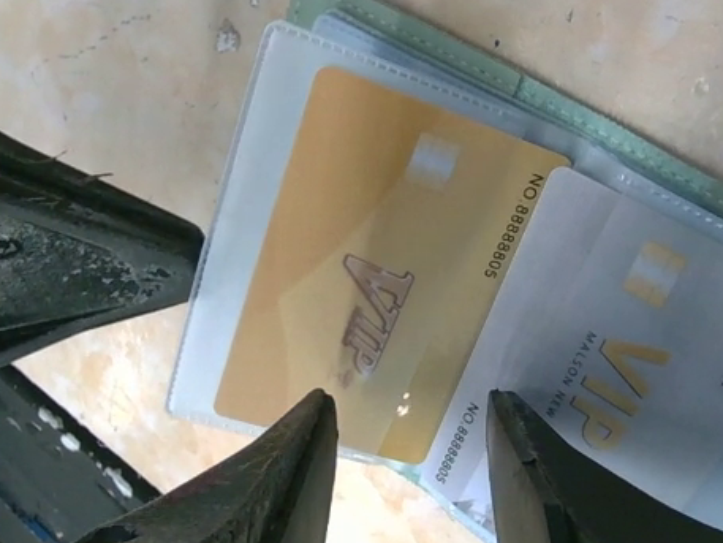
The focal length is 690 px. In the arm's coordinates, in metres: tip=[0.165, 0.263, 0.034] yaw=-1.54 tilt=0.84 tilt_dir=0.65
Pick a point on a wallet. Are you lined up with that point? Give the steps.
Wallet: at (467, 247)
Going straight down, the gripper lands at: (443, 387)
Error right in the picture ≈ 0.008 m
Error up in the picture ≈ 0.034 m
Picture right, in the arm's axes = (cos(yaw), sin(yaw)) = (cos(-1.54), sin(-1.54)) = (0.031, -1.000)
Picture up, in the arm's axes = (-sin(yaw), cos(yaw)) = (1.000, 0.031)
Move = error right · picture right + error up · picture up = 0.008 · (0.031, -1.000) + 0.034 · (1.000, 0.031) = (0.034, -0.007) m
New position = tip + move = (0.165, 0.263) + (0.034, -0.007) = (0.199, 0.256) m
Distance to move = √(0.034² + (-0.007)²) = 0.035 m
Lined up (within 0.02 m)? 0.035 ≥ 0.02, so no
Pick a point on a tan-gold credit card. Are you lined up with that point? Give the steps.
Tan-gold credit card: at (410, 189)
Going straight down, the gripper lands at: (443, 387)
Error right in the picture ≈ -0.003 m
Error up in the picture ≈ 0.046 m
Picture right, in the arm's axes = (cos(yaw), sin(yaw)) = (cos(-1.54), sin(-1.54)) = (0.031, -1.000)
Picture up, in the arm's axes = (-sin(yaw), cos(yaw)) = (1.000, 0.031)
Move = error right · picture right + error up · picture up = -0.003 · (0.031, -1.000) + 0.046 · (1.000, 0.031) = (0.046, 0.004) m
New position = tip + move = (0.165, 0.263) + (0.046, 0.004) = (0.211, 0.267) m
Distance to move = √(0.046² + 0.004²) = 0.046 m
Lined up (within 0.02 m)? 0.046 ≥ 0.02, so no
